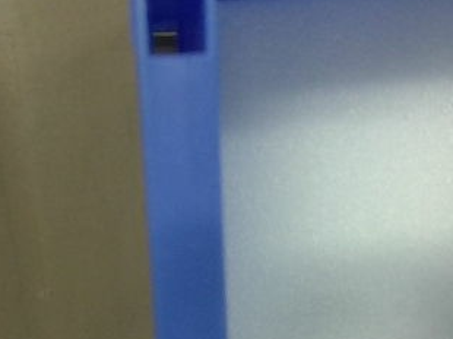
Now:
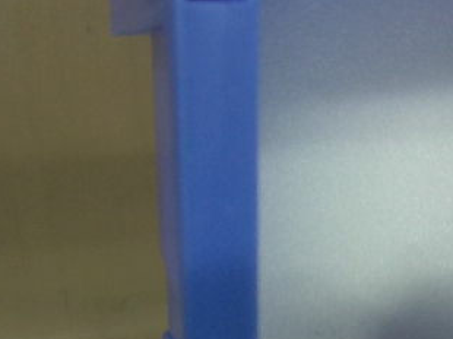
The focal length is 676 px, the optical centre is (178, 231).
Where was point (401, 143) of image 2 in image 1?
out of view
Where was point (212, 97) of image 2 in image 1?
moved
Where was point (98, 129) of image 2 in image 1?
out of view
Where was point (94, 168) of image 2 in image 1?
out of view
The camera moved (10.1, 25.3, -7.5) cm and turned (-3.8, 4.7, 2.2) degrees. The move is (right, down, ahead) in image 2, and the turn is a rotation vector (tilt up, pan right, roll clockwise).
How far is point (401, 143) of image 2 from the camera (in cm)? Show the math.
Match in image 1: out of view, so can't triangulate
Depth ≈ 22.2 cm
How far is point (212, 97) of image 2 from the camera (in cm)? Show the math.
Match in image 1: it moved, so can't triangulate
Depth ≈ 9.2 cm
